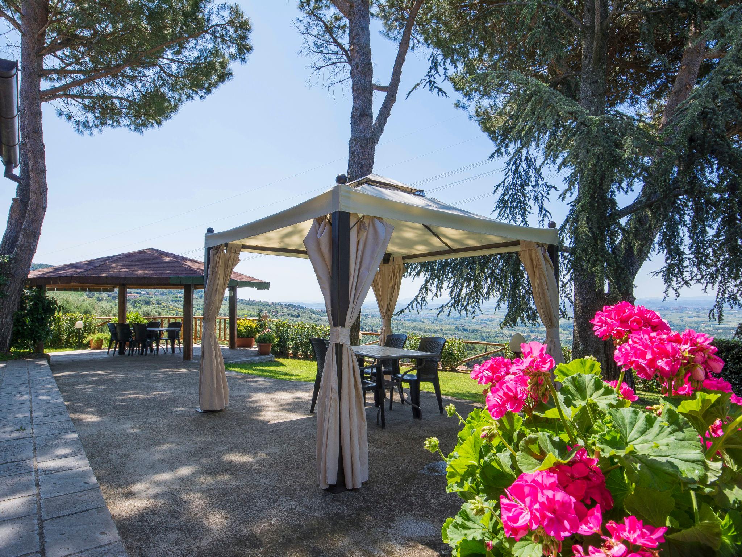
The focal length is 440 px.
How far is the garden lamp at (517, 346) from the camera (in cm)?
545.7
